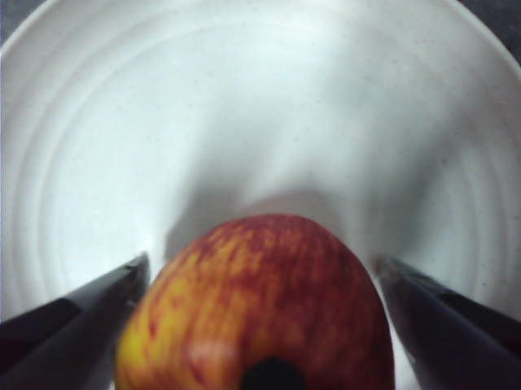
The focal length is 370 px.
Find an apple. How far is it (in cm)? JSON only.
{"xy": [260, 301], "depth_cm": 7.8}
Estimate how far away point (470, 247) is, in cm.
12.3
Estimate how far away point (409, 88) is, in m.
0.12
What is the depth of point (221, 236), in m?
0.10
